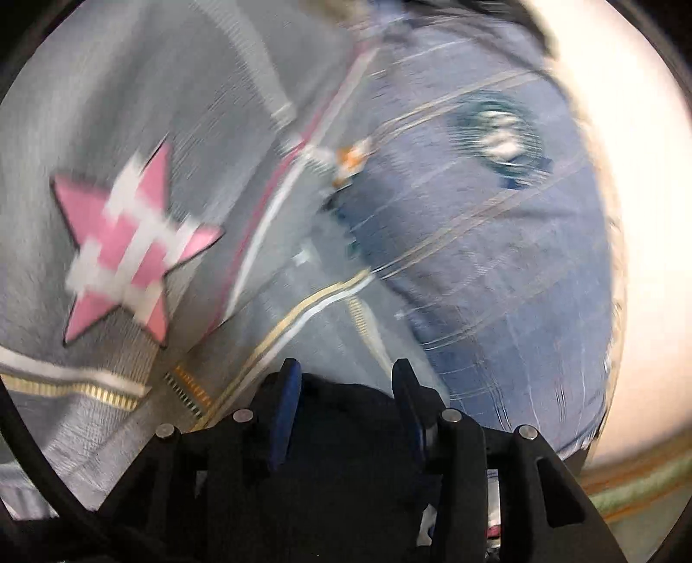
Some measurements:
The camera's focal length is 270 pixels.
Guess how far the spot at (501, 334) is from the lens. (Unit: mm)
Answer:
Somewhere near 402 mm.
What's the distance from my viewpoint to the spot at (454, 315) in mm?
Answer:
Somewhere near 399 mm.
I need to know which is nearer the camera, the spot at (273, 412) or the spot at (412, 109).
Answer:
The spot at (273, 412).
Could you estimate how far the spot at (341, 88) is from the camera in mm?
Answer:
Approximately 201 mm.
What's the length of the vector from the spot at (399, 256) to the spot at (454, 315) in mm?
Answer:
Best guess: 132 mm.
